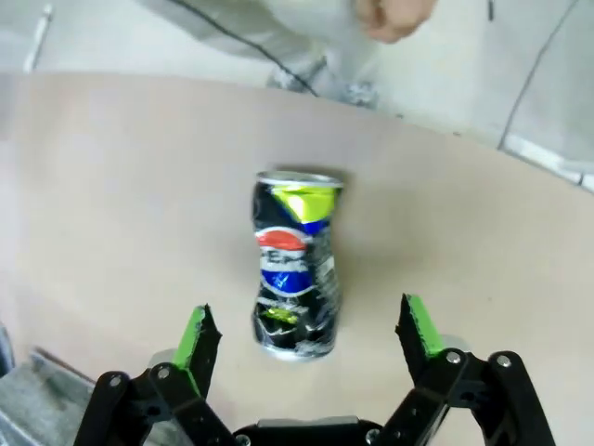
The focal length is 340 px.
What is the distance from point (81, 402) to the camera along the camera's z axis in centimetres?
27.6

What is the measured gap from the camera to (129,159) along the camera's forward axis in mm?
238

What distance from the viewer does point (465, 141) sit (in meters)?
0.192

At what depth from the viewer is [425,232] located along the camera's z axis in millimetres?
207

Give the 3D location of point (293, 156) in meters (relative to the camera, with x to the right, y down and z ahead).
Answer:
(-0.002, -0.047, 0.215)

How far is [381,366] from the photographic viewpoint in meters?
0.230

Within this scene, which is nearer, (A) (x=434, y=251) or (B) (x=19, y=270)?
(A) (x=434, y=251)

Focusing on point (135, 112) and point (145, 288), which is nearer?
point (135, 112)

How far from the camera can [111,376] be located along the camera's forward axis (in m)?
0.092

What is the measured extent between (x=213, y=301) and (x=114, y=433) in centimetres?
17.1

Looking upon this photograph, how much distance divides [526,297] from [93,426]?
0.842 feet

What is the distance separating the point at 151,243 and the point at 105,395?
0.577ft

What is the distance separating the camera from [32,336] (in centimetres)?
31.2

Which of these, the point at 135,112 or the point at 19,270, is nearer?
the point at 135,112

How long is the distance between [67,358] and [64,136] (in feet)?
0.791

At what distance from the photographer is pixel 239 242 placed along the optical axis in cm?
23.3

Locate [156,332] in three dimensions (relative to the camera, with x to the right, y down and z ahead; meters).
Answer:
(-0.120, 0.088, 0.263)

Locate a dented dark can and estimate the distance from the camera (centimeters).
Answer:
(296, 269), 18.3 centimeters
